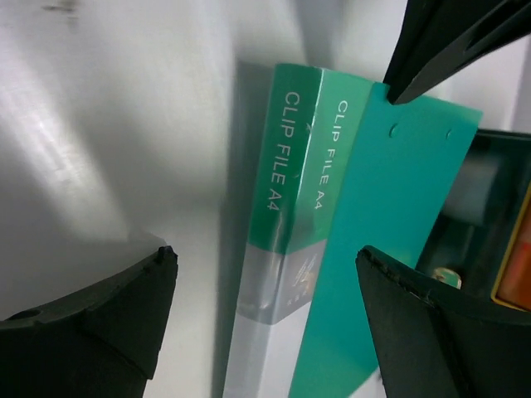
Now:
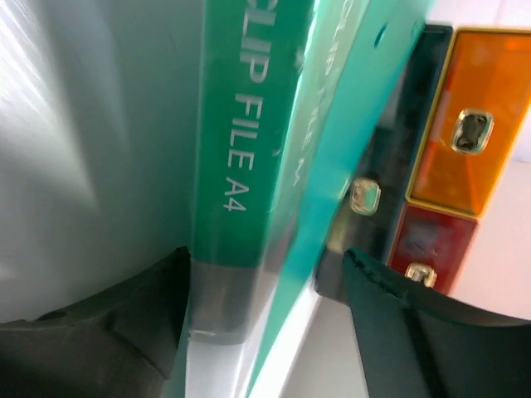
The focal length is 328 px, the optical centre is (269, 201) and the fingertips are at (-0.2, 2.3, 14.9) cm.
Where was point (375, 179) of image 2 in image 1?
[458, 272]
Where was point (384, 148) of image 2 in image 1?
[471, 242]
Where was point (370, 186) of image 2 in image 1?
[452, 278]
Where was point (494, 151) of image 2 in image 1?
out of view
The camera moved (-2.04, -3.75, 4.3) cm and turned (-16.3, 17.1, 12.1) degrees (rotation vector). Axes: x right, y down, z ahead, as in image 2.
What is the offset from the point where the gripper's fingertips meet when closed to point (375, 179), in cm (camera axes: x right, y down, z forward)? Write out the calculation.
Same point in image 1: (458, 272)
Lens distortion: small, but the point shifts too little to triangulate reliably
Depth by eye ≈ 33.9 cm
Right of the camera = (x − centre x) × depth ÷ focal length = (375 − 269) × 33.9 ÷ 328 = 11.0 cm
Down from the camera = (y − centre y) × depth ÷ focal length = (179 − 201) × 33.9 ÷ 328 = -2.3 cm
Offset = (right, down, depth) − fingertips = (11.0, -2.3, 33.9) − (-0.2, 2.3, 14.9) = (11.2, -4.6, 19.0) cm
Is that point where the fingertips would close? no
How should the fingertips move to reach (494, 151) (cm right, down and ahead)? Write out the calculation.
Same point in image 1: out of view, so can't triangulate
Depth by eye ≈ 27.9 cm
Right of the camera ≈ 19.4 cm
Down from the camera ≈ -4.3 cm
Offset = (right, down, depth) − fingertips = (19.4, -4.3, 27.9) − (-0.2, 2.3, 14.9) = (19.6, -6.6, 13.0) cm
Is that point where the fingertips would close? no
